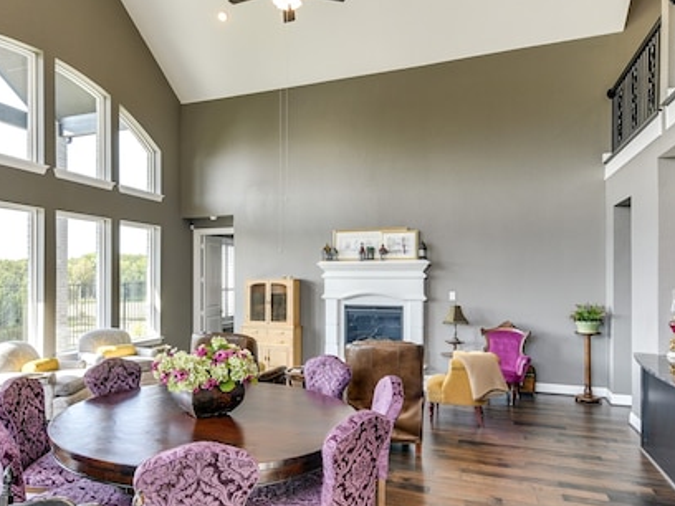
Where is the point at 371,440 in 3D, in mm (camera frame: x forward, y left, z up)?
(2208, -139, -823)

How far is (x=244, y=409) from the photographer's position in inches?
111

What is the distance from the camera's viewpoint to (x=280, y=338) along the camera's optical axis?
7519mm

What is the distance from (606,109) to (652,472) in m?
4.47

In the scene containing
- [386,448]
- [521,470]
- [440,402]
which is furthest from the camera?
[440,402]

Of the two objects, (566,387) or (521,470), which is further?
(566,387)

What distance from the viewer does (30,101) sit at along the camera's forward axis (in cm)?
576

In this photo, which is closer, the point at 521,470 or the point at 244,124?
the point at 521,470

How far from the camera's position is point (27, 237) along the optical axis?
565 centimetres

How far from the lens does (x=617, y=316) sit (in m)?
6.44

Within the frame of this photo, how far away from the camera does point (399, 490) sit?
140 inches

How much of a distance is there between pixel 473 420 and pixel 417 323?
1.89 meters

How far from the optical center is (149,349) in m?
6.48

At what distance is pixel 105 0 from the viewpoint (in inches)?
269

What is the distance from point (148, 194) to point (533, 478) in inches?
251

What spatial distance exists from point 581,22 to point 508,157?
1.74 metres

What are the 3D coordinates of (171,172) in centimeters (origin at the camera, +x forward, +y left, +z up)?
(829, 281, 134)

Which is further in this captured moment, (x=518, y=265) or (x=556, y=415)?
(x=518, y=265)

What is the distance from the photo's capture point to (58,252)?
6048 mm

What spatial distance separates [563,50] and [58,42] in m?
6.33

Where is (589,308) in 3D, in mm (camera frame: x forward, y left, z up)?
(6398, -2923, -675)

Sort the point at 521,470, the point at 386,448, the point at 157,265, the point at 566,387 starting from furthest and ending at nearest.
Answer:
the point at 157,265 → the point at 566,387 → the point at 521,470 → the point at 386,448

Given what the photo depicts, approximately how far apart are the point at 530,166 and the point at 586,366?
2.60 metres
